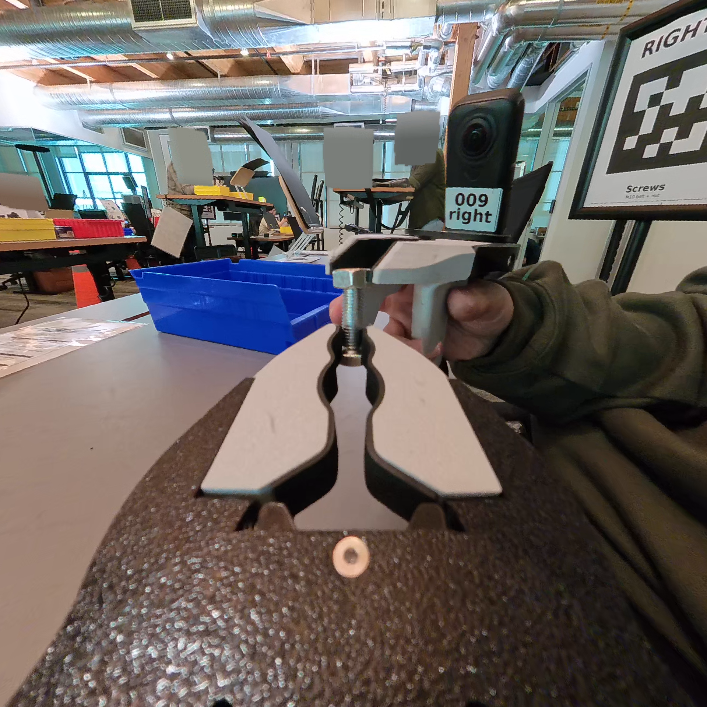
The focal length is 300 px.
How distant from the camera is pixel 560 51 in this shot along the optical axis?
11.459 ft

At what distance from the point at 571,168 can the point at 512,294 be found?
4.23m

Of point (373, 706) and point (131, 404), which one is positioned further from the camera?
point (131, 404)

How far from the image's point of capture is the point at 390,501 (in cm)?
7.3

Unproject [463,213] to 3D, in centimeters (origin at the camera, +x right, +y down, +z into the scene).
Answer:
(8.4, -10.7, 22.7)

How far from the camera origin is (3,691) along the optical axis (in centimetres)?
11.9

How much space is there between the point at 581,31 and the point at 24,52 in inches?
228.38

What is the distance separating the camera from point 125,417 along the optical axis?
0.940ft

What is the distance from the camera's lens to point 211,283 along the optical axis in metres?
0.40

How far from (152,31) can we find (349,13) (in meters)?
1.94

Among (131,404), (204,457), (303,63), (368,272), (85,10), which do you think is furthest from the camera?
(303,63)

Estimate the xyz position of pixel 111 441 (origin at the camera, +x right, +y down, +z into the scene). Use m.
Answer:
(-0.209, 0.076, 0.255)

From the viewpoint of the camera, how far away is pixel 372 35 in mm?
2934

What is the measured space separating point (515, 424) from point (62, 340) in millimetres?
664

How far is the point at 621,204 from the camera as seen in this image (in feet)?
1.88

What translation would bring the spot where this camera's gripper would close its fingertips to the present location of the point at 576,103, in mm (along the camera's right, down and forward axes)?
(3047, -3414, 3917)

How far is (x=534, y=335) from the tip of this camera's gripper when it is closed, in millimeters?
150

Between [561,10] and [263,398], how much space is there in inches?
157.69

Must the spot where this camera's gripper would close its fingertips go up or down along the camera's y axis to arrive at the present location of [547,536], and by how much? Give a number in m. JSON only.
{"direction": "down", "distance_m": 0.045}

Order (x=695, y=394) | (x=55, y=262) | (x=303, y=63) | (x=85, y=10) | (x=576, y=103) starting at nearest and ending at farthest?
(x=695, y=394)
(x=55, y=262)
(x=85, y=10)
(x=576, y=103)
(x=303, y=63)

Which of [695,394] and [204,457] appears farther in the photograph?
[695,394]

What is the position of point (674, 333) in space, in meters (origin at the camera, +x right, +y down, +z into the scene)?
(0.254, -0.016, 0.235)

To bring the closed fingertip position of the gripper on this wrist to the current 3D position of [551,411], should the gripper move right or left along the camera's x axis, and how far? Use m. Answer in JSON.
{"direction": "right", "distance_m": 0.175}

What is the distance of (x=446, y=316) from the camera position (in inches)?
6.77

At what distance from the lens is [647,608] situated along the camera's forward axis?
0.17 meters

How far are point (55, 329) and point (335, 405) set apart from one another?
21.39 inches

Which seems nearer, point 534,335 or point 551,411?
point 534,335
